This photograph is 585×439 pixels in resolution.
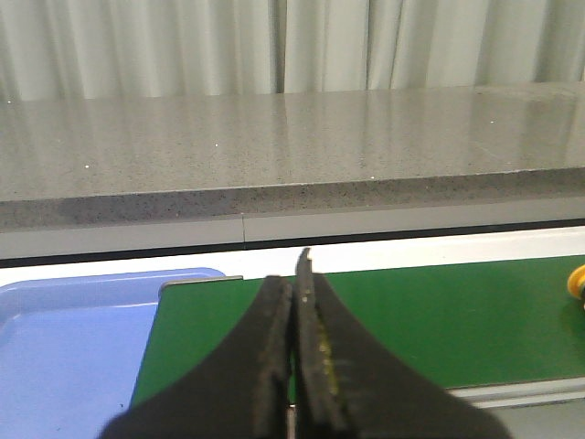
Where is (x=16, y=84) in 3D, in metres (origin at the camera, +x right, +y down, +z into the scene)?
(-0.651, -0.270, 1.064)

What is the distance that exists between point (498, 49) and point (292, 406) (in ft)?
4.162

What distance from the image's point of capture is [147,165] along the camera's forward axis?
0.662 metres

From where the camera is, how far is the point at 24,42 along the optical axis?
1029 mm

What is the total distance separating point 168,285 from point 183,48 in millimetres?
804

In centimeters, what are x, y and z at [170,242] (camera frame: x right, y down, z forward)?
(-16.7, 5.9, 61.1)

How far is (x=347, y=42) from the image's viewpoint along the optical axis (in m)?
1.089

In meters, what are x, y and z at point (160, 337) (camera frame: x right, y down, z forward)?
(-0.109, 0.113, 0.369)

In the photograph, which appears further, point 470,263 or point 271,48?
point 271,48

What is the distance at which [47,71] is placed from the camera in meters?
1.077

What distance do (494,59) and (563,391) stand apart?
1.048 meters

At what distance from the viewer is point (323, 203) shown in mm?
601

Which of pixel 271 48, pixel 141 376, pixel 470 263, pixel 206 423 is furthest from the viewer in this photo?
pixel 271 48

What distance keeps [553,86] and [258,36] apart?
73.5 cm

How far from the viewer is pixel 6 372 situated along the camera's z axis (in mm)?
421

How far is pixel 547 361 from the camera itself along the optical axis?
13.01 inches

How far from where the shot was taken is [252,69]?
1102 millimetres

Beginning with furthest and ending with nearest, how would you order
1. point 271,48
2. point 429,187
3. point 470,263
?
point 271,48 → point 429,187 → point 470,263

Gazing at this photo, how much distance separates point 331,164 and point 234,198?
0.158m

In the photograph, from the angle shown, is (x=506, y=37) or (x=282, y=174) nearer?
(x=282, y=174)

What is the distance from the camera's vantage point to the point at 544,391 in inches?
12.68

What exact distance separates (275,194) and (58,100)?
2.660 feet

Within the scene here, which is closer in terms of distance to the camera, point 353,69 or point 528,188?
point 528,188
